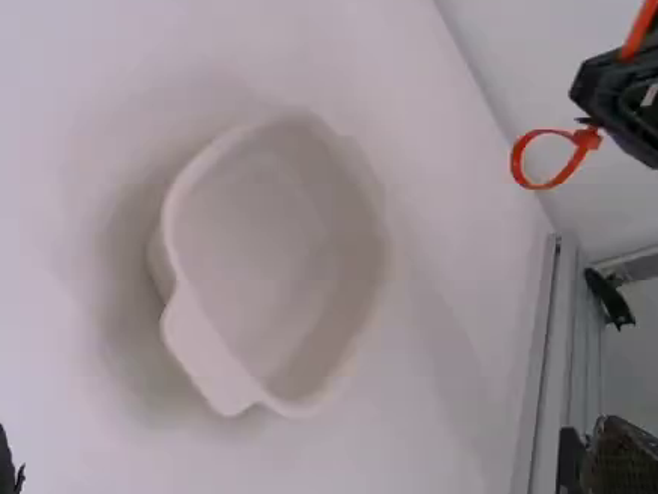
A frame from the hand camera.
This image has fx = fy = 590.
> How far does the spot at column 410, row 470 lie from the point of view of this shot, in centimetres? A rough figure will do.
42 centimetres.
> distance from the bowl seen at column 268, row 262 to the spot at column 619, row 128, in centimetres? A rough figure will do.
21 centimetres.
> What's the depth of the bowl seen at column 268, row 262 in this frame, in centimetres? A rough figure will do.
37 centimetres.
> Find the distance between the spot at column 374, row 345 and the camera. Report lengths in centimetres. A rough figure will do.
44 centimetres.
> Depth of the spot at column 142, row 189 from the viewer, in centimetres? A rough figure will do.
31 centimetres.
> The spot at column 551, row 386 — depth, in centimetres? A rough figure will do.
64 centimetres.
> What distance is the spot at column 128, row 320 from the camera at, in centimetres? A rough figure will do.
28 centimetres.
